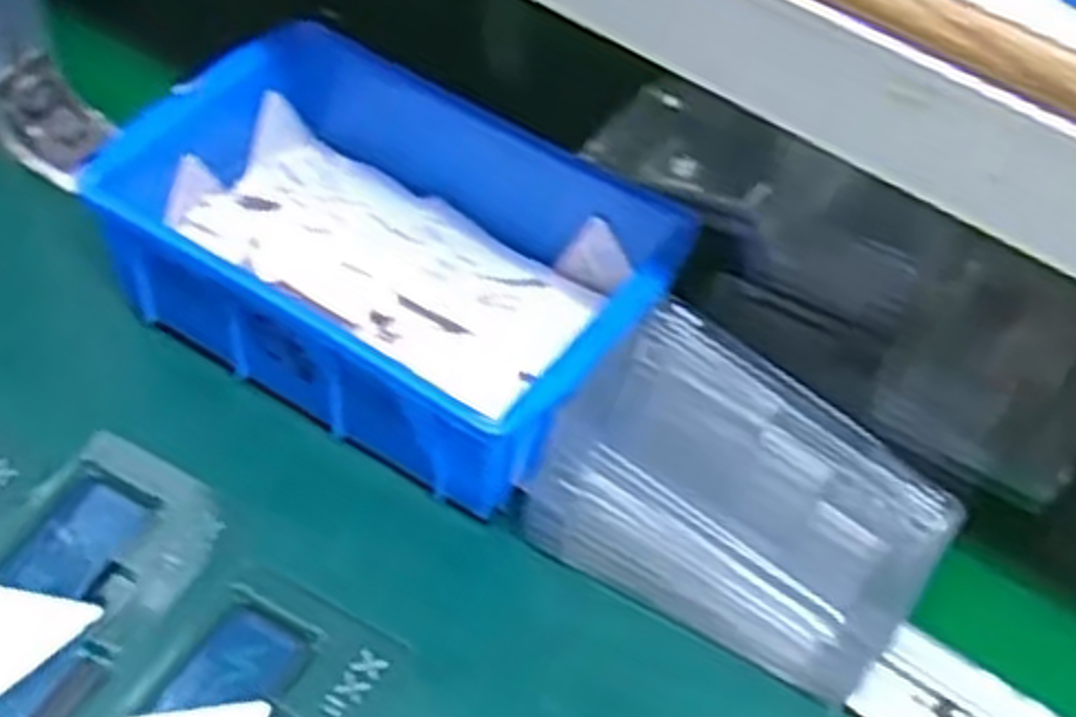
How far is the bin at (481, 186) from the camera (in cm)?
53.6
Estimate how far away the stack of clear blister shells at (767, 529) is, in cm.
47.9
